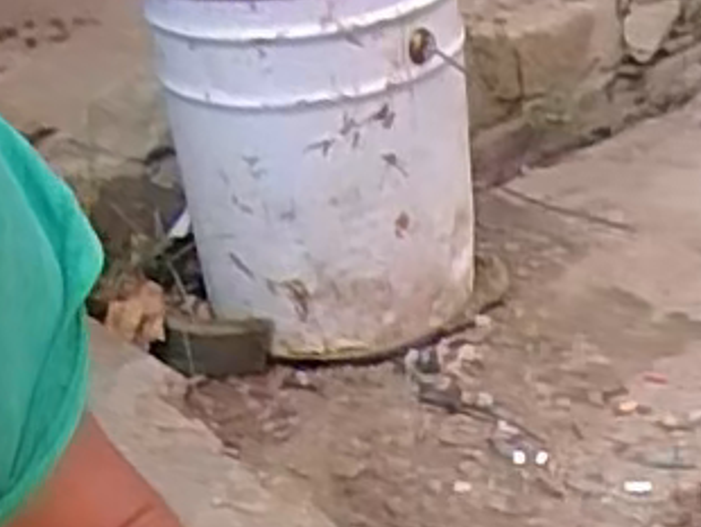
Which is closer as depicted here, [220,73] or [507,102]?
[220,73]

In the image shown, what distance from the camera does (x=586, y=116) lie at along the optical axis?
1891 mm

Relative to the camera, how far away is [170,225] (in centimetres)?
141.8

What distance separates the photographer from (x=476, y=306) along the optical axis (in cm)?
130.8

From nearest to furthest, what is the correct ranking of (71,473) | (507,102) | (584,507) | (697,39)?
(71,473) < (584,507) < (507,102) < (697,39)

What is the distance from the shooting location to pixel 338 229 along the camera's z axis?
119.9 centimetres

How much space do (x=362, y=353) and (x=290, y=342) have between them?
6.9 cm

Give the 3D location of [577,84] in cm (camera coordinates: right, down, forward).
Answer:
(32.7, -25.7, 190.3)

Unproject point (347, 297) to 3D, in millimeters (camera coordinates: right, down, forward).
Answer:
(-3, 31, 1224)

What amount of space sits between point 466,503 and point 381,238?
262 millimetres

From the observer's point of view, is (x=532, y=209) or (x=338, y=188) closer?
(x=338, y=188)

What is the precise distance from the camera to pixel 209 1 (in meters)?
1.128

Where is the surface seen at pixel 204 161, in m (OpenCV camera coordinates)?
(-0.133, -0.093, 1.219)

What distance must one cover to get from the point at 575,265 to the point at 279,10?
1.615 ft

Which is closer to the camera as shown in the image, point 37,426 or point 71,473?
point 37,426

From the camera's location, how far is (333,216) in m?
1.193

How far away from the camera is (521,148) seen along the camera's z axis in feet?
5.746

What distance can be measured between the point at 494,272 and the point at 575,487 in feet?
1.058

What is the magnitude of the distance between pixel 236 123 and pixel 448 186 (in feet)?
0.682

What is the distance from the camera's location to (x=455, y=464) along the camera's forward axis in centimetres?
112.3

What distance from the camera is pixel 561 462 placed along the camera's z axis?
1.123 meters

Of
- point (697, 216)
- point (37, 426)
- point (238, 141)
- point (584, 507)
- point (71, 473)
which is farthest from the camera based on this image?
point (697, 216)

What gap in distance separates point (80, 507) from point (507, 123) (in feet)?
4.745
